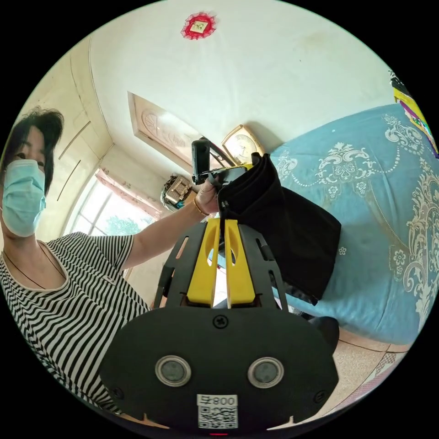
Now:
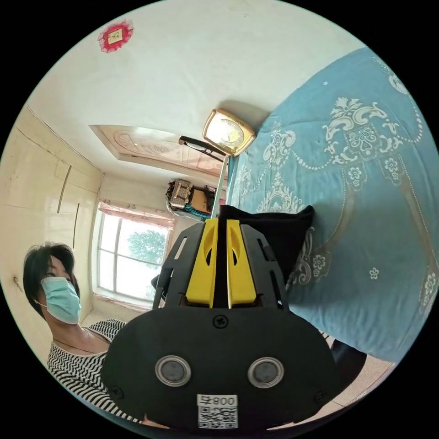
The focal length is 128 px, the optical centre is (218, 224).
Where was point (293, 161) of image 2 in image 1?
[290, 179]
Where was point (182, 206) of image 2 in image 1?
[175, 201]
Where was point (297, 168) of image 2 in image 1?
[292, 184]
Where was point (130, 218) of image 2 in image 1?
[121, 196]
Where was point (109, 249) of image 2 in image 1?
[89, 218]
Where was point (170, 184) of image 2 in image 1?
[172, 177]
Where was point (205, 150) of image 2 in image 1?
[218, 157]
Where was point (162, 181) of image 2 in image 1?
[164, 172]
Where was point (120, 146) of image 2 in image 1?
[143, 123]
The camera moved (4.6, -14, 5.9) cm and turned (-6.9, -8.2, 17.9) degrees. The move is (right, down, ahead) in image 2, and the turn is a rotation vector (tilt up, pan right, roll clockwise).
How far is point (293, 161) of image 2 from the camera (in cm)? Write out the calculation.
Match in image 1: (290, 179)
Lens distortion: too large to triangulate
Estimated depth ~ 36.9 cm
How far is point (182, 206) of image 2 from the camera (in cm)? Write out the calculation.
Match in image 1: (175, 201)
Lens distortion: small
Without the rotation = (175, 201) rotated by (6.9, 8.2, -17.9) degrees = (186, 198)
Disparity in y = 198 - 206 = -8 px, too small to triangulate
Estimated depth ~ 200.8 cm
